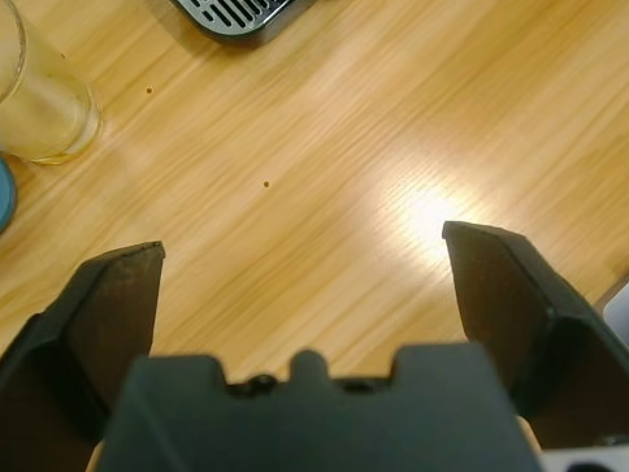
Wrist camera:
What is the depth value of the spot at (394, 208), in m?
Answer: 0.267 meters
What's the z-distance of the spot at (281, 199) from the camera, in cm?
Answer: 26.2 centimeters
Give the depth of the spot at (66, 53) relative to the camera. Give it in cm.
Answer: 25.6 centimeters
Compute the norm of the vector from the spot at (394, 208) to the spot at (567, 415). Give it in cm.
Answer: 20.0 centimeters
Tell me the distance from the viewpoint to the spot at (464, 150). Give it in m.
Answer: 0.274 meters
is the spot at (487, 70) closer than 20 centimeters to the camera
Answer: no
